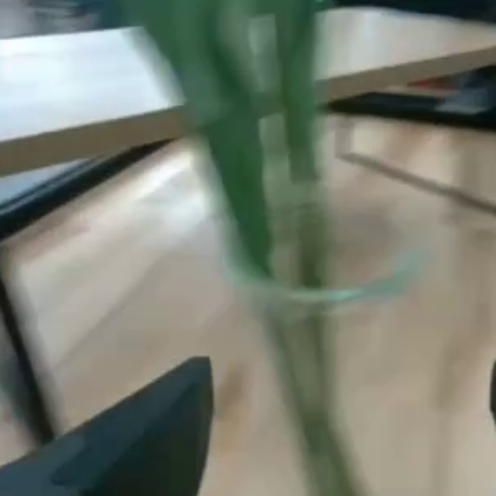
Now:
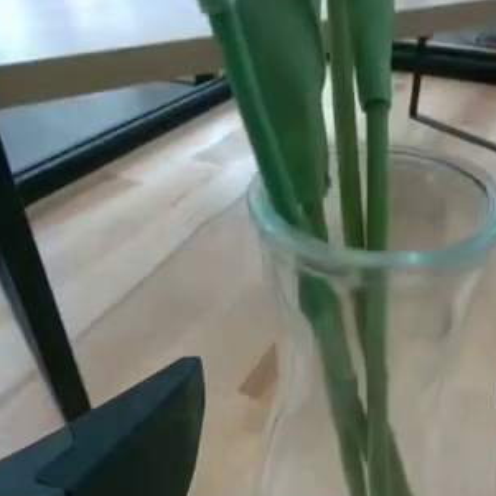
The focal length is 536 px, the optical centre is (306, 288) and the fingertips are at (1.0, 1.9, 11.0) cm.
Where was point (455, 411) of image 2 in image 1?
[395, 417]
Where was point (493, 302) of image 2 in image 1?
[422, 320]
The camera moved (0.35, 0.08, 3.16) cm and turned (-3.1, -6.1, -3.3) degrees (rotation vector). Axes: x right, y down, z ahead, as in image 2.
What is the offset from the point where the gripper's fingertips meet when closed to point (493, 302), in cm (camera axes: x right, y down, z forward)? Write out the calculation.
Same point in image 1: (422, 320)
Lens distortion: small, but the parallax is too slight for a reliable depth
Estimated depth: about 32.2 cm
Right of the camera = (x - centre x) * depth / focal length = (493 - 306) * 32.2 / 536 = 11.2 cm
Down from the camera = (y - centre y) * depth / focal length = (302 - 288) * 32.2 / 536 = 0.8 cm
From the fingertips = (right, down, depth) - fingertips = (11.2, 0.8, 32.2) - (1.0, 1.9, 11.0) = (10.2, -1.1, 21.2) cm
Would the fingertips close on that exact spot? no
